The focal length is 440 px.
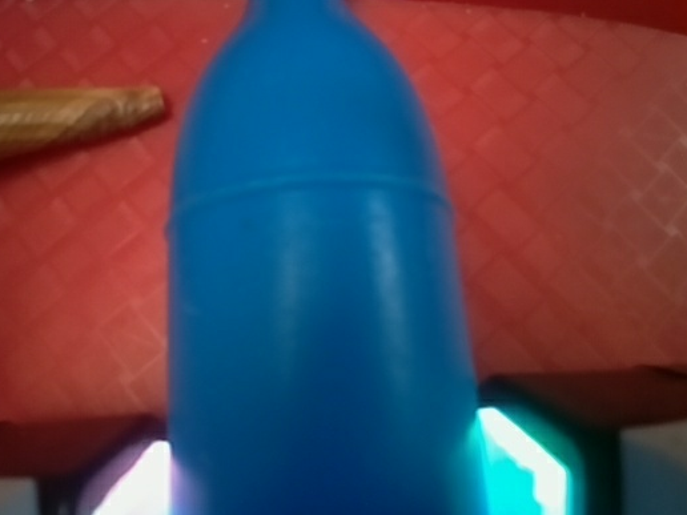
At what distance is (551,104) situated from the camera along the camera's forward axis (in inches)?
3.29

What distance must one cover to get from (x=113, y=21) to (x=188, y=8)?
0.047 feet

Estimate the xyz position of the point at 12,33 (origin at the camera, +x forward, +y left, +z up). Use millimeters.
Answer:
(77, 64, 44)

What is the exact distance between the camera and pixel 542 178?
8.0 cm

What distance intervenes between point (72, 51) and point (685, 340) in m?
0.124

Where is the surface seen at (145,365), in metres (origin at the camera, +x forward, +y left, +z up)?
(0.068, 0.031, -0.017)

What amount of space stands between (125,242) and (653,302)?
93 mm

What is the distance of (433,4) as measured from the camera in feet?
0.282

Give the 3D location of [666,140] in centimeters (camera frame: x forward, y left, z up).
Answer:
(8.5, -6.4, 2.3)

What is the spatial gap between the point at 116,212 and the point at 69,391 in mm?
30

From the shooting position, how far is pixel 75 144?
0.074 metres

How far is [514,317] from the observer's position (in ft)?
0.246

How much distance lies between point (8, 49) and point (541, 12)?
10.5 centimetres

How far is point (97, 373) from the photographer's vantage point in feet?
0.219

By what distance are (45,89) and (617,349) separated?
107 mm

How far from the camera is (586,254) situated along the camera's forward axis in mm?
78

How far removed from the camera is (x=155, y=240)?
0.072m

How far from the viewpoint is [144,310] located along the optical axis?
0.069 m
